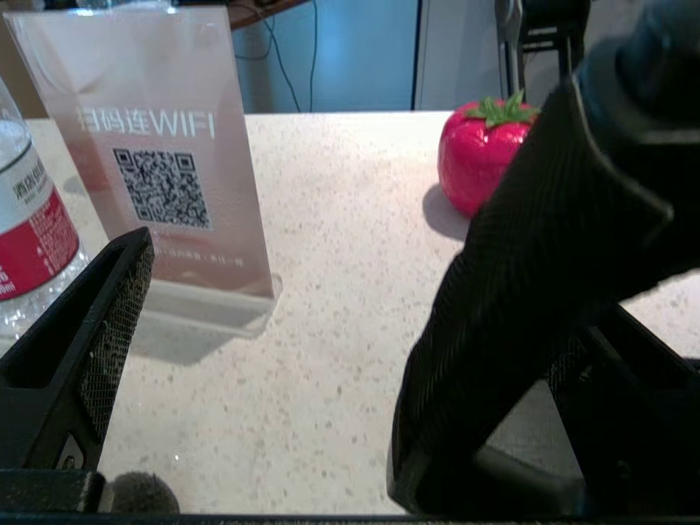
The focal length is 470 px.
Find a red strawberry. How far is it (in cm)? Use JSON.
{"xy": [488, 125], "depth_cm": 27.9}
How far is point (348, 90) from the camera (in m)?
1.59
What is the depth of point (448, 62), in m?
1.49
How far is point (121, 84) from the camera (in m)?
0.20
